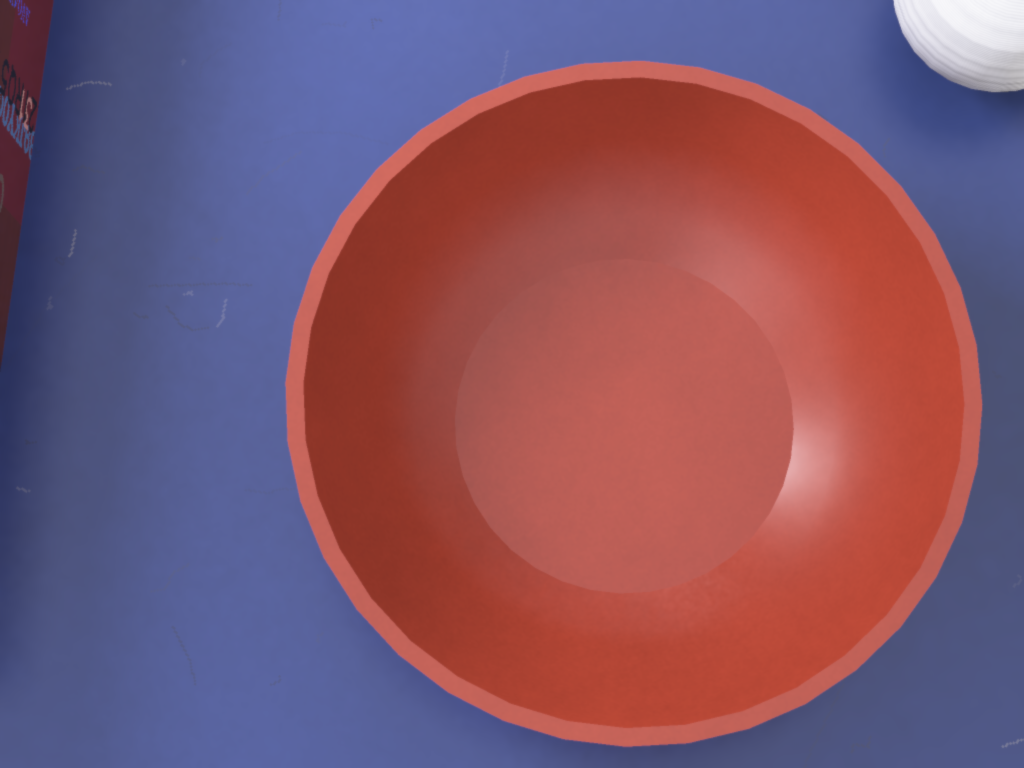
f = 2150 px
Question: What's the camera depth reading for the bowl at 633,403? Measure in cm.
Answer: 39.5cm or so.

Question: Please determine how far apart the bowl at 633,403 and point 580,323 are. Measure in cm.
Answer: I get 1.8cm.

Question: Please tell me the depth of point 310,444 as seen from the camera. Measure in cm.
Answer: It's roughly 36.4cm from the lens.

